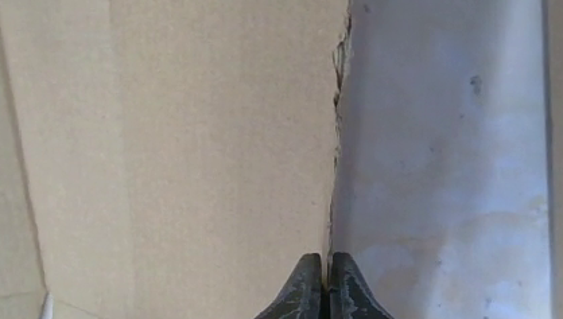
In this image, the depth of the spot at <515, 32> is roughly 17.7 cm.
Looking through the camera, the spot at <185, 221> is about 22.0 cm away.
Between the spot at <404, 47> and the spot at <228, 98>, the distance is 6.1 cm.
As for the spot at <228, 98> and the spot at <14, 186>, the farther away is the spot at <14, 186>.
